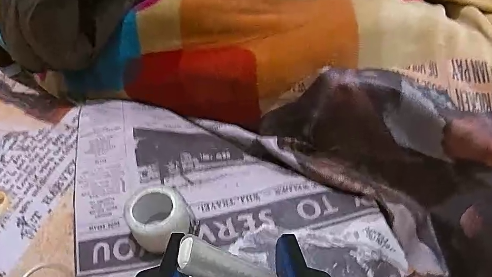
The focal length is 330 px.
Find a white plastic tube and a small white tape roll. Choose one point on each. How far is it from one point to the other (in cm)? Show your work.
White plastic tube: at (198, 259), depth ≈ 9.9 cm
Small white tape roll: at (154, 211), depth ≈ 19.4 cm
Gap across the image ≈ 3.6 cm
Depth gap = 19.4 − 9.9 = 9.5 cm
Distance = √(gap across the image² + depth gap²) = √(3.6² + 9.5²) = 10.2 cm
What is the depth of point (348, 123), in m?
0.259
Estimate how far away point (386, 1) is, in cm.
27.9
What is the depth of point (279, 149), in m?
0.263
